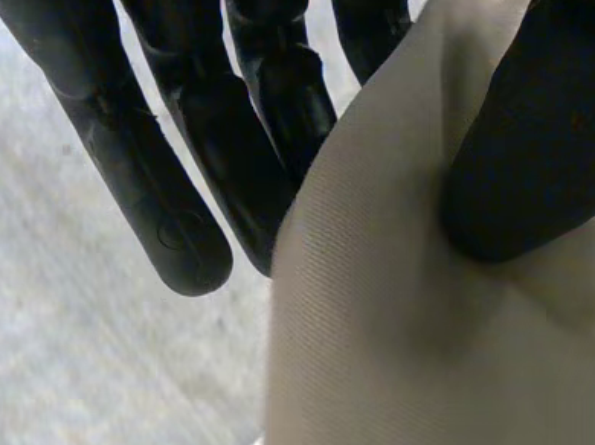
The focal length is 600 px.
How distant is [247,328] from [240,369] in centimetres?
5.4

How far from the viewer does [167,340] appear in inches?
29.02

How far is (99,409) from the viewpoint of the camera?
27.23 inches

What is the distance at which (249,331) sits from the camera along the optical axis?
2.573 feet

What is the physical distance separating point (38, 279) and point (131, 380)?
154 millimetres

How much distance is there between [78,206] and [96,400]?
225mm

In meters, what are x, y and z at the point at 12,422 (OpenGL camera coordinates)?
(-0.306, -0.217, -0.653)

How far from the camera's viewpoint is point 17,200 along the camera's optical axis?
69.4cm

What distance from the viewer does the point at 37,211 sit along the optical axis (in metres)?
0.702

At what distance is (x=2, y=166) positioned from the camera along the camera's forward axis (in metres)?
0.694

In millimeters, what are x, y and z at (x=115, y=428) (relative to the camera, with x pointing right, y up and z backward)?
(-211, -241, -694)

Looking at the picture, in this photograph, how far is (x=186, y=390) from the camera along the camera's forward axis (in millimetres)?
737

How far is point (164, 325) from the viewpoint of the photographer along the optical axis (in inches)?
29.13

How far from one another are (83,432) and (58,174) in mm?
295

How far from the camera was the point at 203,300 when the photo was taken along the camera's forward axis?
0.766 metres

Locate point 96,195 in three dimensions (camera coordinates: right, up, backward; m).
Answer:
(-0.234, 0.029, -0.733)
